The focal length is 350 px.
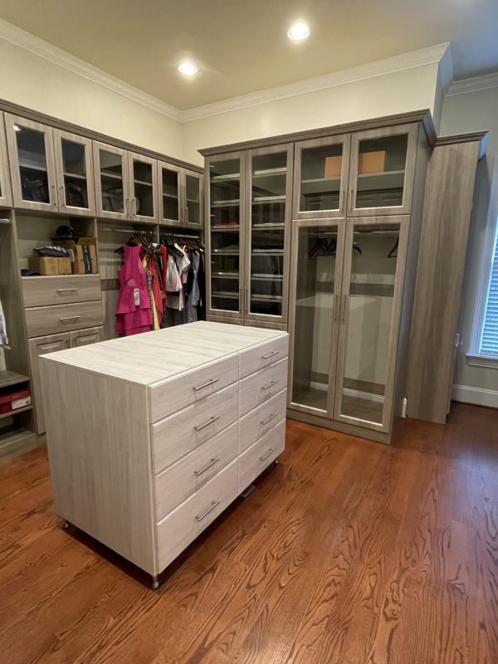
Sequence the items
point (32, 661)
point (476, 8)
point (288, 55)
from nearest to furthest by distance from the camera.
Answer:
point (32, 661) → point (476, 8) → point (288, 55)

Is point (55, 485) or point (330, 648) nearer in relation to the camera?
point (330, 648)

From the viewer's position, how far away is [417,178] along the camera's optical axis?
97.5 inches

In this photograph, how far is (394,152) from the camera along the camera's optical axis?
2494 mm

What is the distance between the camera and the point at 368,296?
2.84m

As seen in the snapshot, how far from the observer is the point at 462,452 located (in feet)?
8.77

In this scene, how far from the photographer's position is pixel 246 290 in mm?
3197

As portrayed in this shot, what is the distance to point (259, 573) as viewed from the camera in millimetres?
1608

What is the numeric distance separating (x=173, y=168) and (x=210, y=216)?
2.15 ft

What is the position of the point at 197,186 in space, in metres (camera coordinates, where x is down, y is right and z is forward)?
(-1.55, -0.55, 3.76)

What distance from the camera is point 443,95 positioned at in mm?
3125

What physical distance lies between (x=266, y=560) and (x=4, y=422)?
2.26 m

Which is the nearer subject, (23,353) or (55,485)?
(55,485)

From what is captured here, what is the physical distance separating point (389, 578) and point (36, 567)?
1609 mm

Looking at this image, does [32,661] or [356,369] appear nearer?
[32,661]

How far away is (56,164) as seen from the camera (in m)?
2.51

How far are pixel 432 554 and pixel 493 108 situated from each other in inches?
136

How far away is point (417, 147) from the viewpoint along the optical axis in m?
2.39

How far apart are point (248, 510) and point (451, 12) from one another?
3366 millimetres

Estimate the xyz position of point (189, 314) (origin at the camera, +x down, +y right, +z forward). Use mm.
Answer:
(-188, -624, 3719)

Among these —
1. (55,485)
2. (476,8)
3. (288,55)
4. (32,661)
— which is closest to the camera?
(32,661)

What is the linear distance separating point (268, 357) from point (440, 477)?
57.3 inches

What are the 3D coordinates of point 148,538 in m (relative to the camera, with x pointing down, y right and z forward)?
(0.83, -0.41, 1.43)
